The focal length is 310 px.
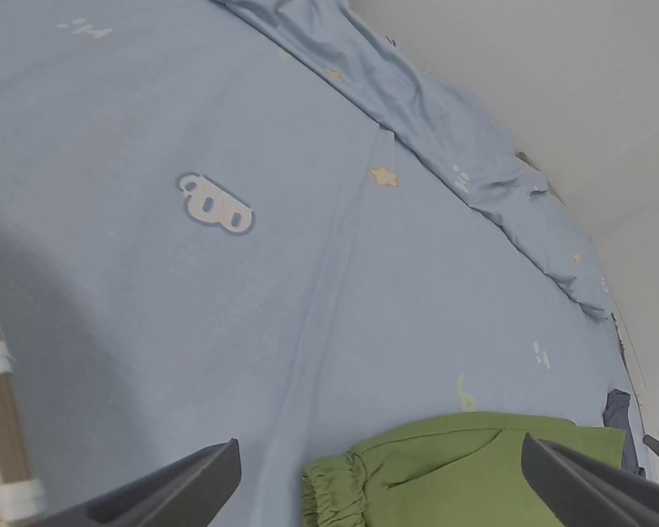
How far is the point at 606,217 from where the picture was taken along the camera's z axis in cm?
105.6

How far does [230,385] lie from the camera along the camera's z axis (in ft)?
0.440

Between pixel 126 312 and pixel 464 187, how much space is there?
431 mm

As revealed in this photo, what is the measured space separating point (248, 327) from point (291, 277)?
4.4 centimetres

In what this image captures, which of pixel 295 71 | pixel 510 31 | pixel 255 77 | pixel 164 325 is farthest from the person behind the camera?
pixel 510 31

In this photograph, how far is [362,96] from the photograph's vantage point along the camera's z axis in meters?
0.386

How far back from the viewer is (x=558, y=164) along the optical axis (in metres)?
1.293

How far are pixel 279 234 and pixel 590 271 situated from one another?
751 mm

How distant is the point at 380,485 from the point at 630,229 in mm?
1429

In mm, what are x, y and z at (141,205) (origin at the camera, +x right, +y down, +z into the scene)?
(-102, -32, 158)

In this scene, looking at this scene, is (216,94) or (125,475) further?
(216,94)

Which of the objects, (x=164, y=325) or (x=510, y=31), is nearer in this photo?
(x=164, y=325)

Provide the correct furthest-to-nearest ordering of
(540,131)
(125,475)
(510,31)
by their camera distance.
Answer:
(540,131) → (510,31) → (125,475)

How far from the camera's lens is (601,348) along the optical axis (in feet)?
1.784

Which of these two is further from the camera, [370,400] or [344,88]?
[344,88]

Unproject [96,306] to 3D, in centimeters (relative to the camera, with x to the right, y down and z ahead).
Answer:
(-10.4, 1.6, 12.1)

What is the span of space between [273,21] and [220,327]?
0.409 m

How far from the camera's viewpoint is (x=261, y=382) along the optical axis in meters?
0.143

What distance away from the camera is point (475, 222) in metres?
0.412

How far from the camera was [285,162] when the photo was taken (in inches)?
9.51

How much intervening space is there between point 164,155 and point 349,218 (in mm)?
141

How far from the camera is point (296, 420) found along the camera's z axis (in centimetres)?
14.0

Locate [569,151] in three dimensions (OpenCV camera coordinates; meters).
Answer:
(1.177, -0.602, 1.226)
